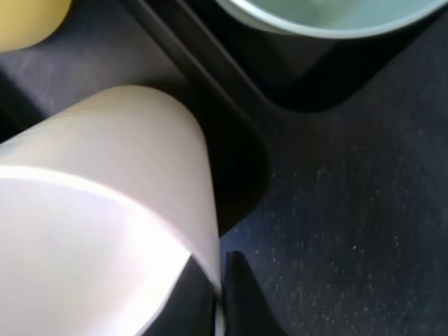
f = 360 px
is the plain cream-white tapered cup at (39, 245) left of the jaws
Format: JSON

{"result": true}

